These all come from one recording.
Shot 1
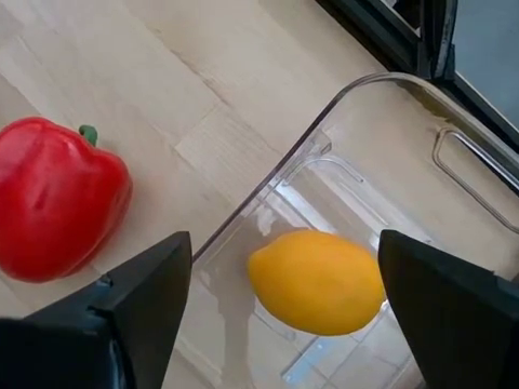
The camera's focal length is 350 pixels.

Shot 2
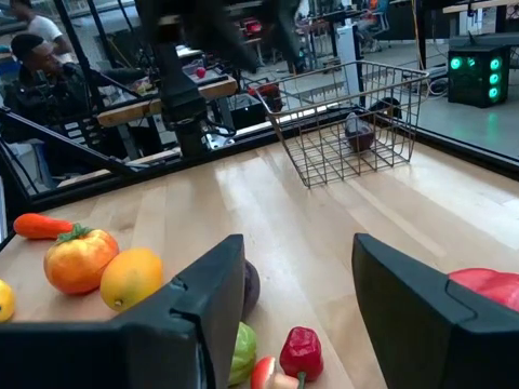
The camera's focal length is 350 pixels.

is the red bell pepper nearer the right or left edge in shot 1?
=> left
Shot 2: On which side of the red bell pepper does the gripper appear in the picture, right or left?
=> left
